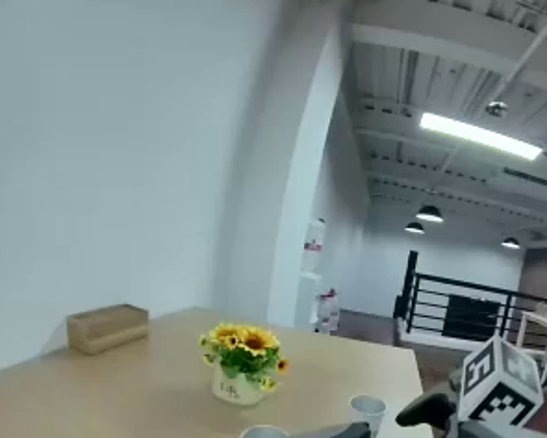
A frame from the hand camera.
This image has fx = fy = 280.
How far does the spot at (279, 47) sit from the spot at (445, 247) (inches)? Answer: 162.2in.
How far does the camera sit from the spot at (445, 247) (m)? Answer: 4.205m.
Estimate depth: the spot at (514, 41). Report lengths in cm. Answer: 138.0cm.
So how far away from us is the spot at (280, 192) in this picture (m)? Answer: 1.598m.
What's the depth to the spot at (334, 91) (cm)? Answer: 202.7cm.
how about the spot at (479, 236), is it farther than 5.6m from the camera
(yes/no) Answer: No.
